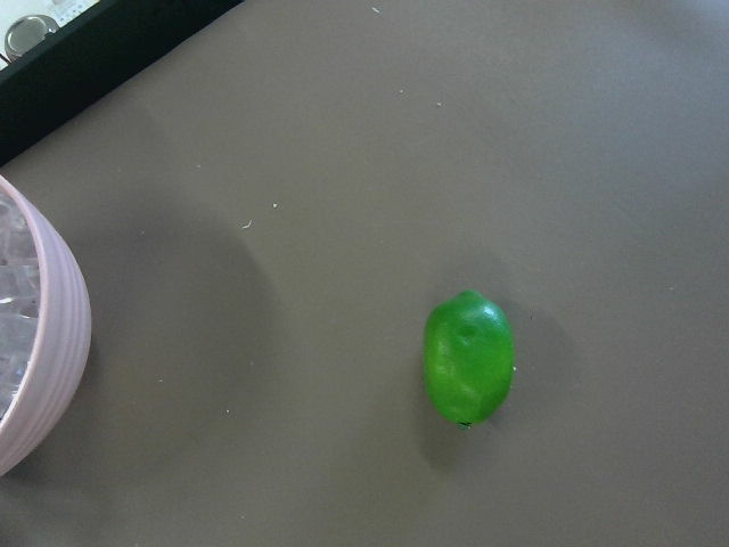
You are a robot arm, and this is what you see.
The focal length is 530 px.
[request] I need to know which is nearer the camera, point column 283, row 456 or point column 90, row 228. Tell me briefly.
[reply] Point column 283, row 456, by the look of it.
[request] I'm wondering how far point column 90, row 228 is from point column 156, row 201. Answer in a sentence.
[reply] That's roughly 0.050 m.
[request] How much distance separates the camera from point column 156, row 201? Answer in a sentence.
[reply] Its depth is about 0.367 m.
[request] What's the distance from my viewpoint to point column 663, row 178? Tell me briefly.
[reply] Estimated at 0.327 m.
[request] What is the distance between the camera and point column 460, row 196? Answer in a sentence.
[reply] The depth is 0.340 m.
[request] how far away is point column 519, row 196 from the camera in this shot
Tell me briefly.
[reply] Close to 0.335 m.
